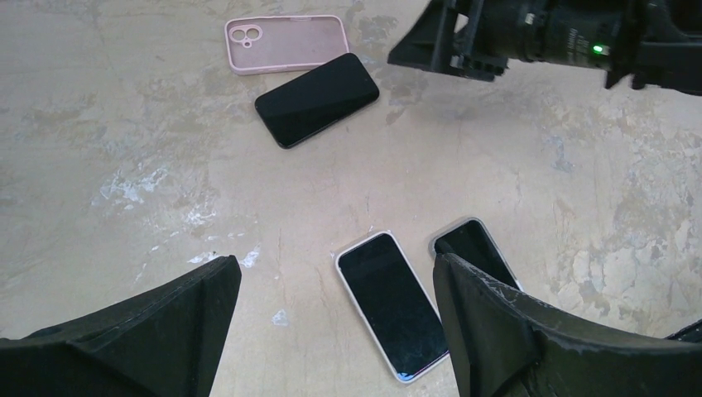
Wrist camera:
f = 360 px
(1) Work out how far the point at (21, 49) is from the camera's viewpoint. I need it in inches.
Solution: 15.6
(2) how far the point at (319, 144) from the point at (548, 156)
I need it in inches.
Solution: 12.3
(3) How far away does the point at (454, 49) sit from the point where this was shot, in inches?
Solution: 12.8
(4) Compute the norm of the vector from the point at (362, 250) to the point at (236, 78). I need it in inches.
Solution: 10.2
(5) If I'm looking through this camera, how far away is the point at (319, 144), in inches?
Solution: 16.9
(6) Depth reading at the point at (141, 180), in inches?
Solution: 14.9
